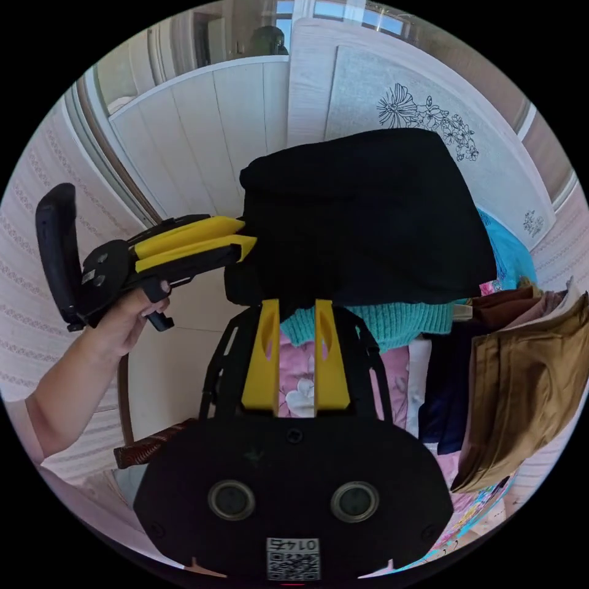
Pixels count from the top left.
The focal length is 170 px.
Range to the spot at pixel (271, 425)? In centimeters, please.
4.6cm, roughly.

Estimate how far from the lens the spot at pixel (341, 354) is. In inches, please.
Roughly 3.0in from the viewpoint.

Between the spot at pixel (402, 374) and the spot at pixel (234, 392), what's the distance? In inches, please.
Roughly 9.6in.

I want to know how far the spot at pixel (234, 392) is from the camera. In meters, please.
0.061m or so.

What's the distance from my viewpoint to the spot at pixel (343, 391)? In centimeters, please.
Estimated at 6.2cm.

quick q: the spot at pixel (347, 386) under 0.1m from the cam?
yes

